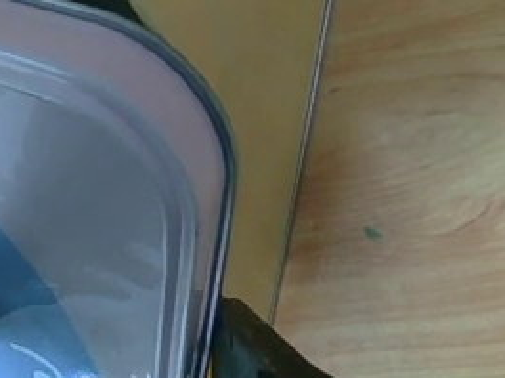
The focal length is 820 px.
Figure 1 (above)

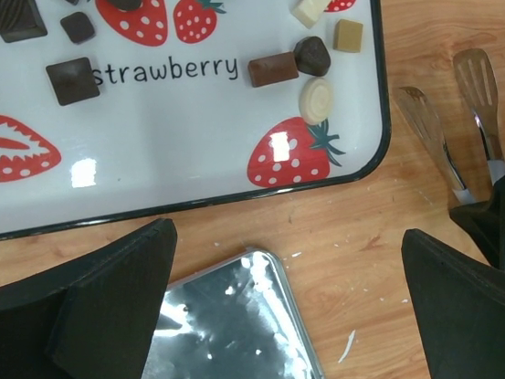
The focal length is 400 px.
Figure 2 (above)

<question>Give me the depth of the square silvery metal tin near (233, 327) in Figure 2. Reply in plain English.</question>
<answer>About 336 mm.</answer>
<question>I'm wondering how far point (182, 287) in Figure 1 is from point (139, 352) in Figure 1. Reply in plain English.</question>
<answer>Best guess: 18 mm.</answer>
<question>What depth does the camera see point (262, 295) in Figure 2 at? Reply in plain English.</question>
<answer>Estimated at 337 mm.</answer>
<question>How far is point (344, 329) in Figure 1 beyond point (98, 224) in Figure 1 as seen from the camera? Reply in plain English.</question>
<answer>The gap is 96 mm.</answer>
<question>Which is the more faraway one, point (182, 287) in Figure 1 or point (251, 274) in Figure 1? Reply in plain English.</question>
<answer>Point (251, 274) in Figure 1 is more distant.</answer>
